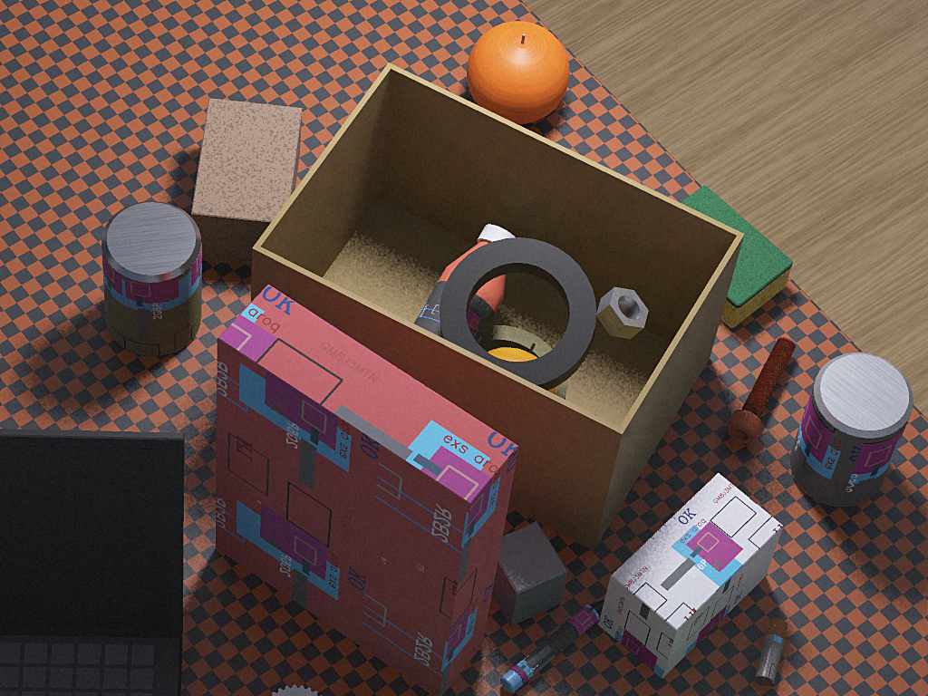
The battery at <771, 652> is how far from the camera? approximately 206 centimetres
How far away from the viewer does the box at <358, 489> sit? approximately 188 centimetres
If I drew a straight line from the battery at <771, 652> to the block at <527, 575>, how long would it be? approximately 19 centimetres
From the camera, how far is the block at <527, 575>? approximately 204 centimetres
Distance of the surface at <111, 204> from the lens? approximately 225 centimetres
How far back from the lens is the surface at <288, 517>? approximately 198 centimetres
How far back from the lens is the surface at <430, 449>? approximately 182 centimetres
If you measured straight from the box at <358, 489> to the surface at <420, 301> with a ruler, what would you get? approximately 37 centimetres
